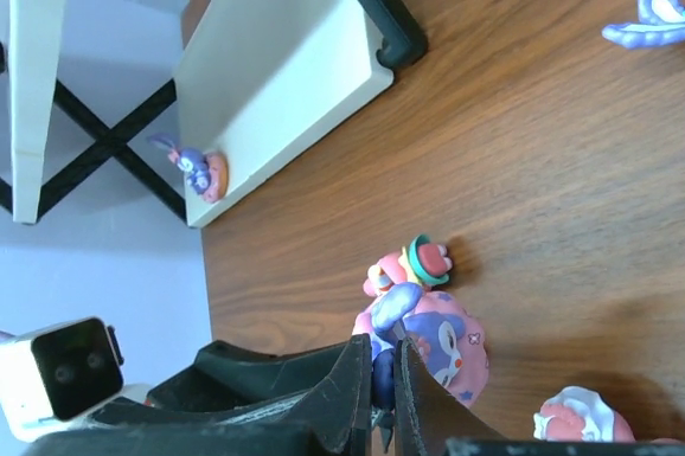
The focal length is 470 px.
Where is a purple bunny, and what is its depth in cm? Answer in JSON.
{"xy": [191, 160], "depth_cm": 54.6}
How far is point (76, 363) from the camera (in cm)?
22.3
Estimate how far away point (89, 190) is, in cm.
66.5
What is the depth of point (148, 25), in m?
0.737
